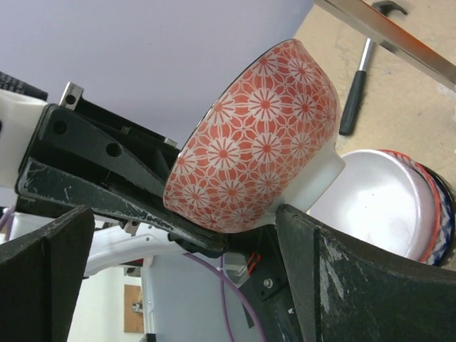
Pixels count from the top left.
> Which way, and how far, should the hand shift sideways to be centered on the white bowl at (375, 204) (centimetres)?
17.2 to the right
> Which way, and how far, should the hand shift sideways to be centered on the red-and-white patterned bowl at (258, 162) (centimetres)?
3.0 to the right
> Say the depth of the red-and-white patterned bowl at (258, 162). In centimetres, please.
13.0
